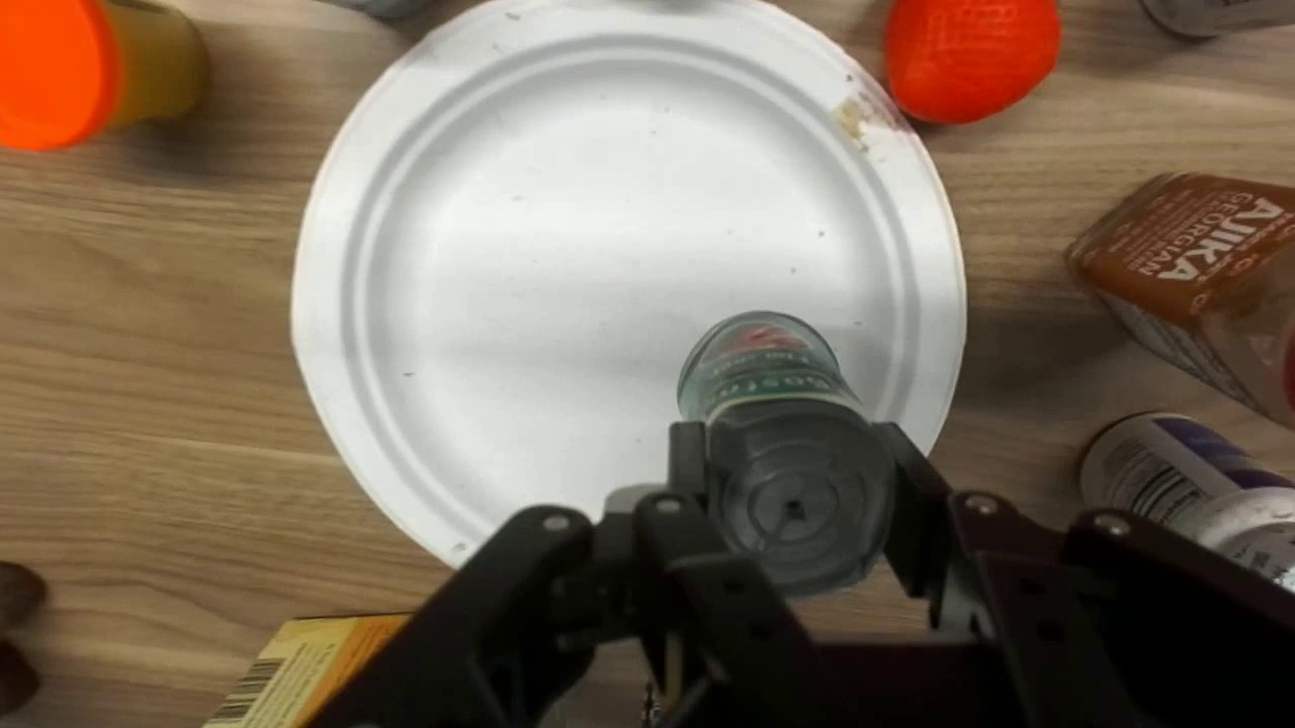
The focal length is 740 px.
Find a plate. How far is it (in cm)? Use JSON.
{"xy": [567, 243], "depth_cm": 25.2}
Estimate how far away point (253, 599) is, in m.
0.319
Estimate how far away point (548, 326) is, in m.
0.263
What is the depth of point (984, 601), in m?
0.096
